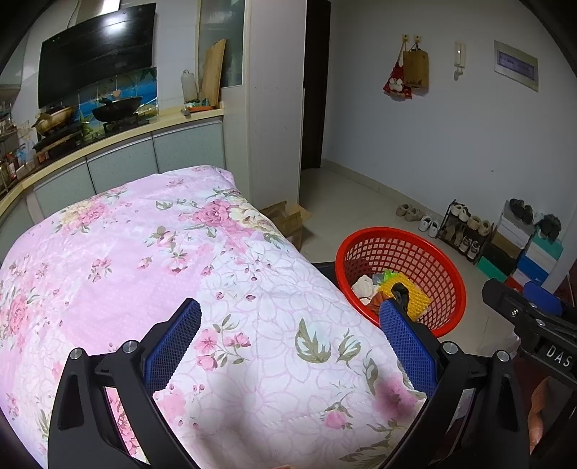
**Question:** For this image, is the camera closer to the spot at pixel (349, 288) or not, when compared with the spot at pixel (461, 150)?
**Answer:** Yes

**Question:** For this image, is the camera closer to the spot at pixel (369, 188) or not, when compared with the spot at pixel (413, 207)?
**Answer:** No

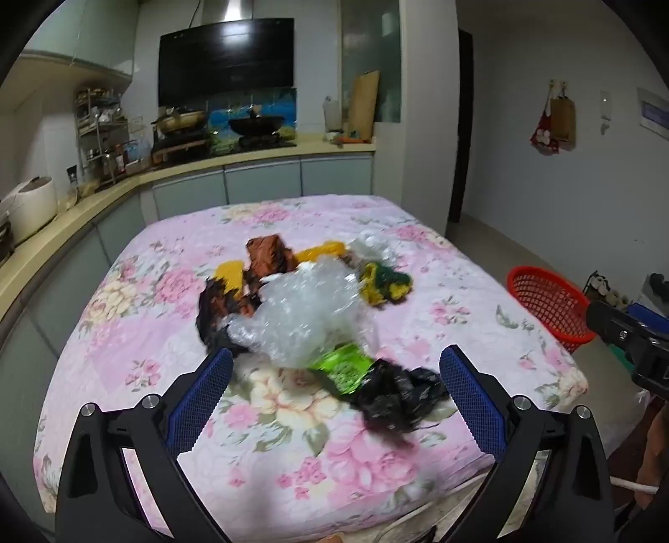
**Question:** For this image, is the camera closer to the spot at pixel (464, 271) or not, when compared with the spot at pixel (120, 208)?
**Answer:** Yes

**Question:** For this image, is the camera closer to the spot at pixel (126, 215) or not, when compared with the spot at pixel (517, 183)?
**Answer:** Yes

